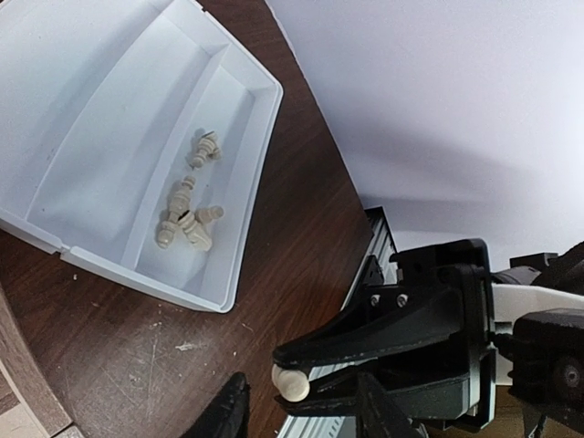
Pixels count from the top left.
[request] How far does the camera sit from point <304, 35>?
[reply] 19.3 inches
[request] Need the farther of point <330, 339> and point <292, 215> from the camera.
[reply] point <292, 215>
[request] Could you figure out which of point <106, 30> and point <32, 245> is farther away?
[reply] point <106, 30>
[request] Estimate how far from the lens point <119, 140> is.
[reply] 8.4 inches
